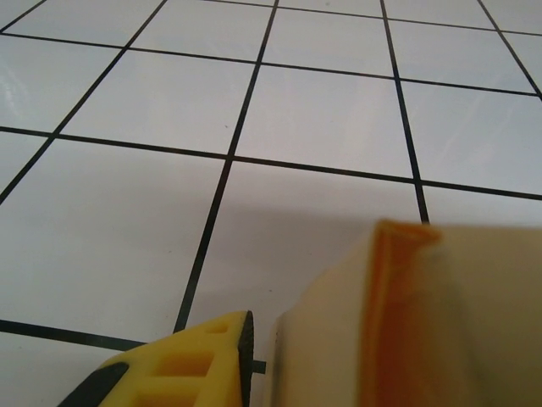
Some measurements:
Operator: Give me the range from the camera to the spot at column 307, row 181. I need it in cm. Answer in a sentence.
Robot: The camera depth at the spot at column 307, row 181 is 17.2cm.
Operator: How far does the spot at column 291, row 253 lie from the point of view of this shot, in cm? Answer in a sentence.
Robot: The distance from the camera to the spot at column 291, row 253 is 14.5cm.
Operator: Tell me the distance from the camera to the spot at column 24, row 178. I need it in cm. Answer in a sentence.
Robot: The estimated depth of the spot at column 24, row 178 from the camera is 16.5cm.
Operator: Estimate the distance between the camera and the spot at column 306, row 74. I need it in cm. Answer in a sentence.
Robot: The z-distance from the camera to the spot at column 306, row 74 is 23.5cm.
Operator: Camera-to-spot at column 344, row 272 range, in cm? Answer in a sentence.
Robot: The camera sees the spot at column 344, row 272 at a depth of 14.2cm.
